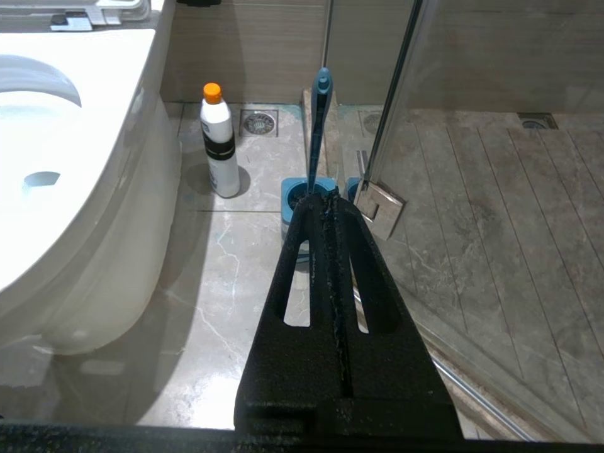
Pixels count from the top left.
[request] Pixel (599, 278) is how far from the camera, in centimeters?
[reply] Around 42.9 centimeters
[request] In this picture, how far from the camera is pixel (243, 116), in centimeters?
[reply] Around 109.3 centimeters
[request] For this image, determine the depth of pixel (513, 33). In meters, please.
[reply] Around 0.328 meters
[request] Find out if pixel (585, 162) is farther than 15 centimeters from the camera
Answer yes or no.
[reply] Yes
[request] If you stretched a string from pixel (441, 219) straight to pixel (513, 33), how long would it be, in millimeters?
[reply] Around 236 millimeters
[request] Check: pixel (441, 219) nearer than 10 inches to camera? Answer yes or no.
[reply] No
